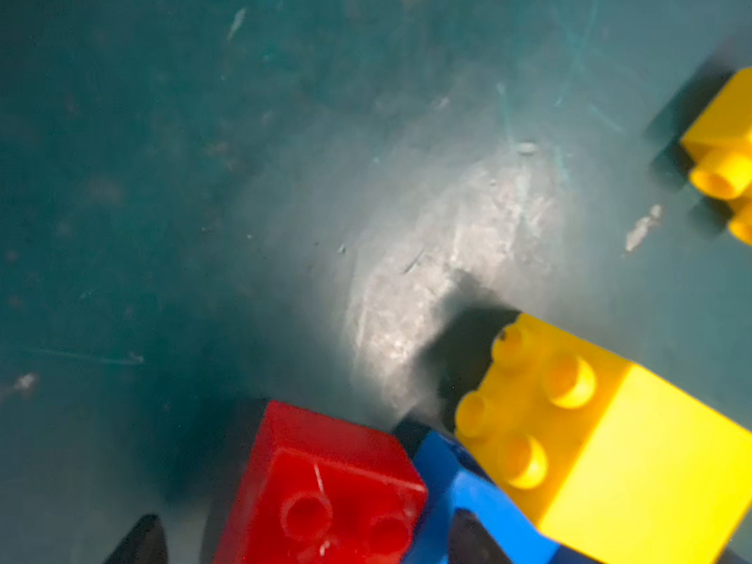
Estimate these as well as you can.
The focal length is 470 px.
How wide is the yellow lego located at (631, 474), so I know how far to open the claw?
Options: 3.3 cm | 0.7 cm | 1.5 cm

3.3 cm

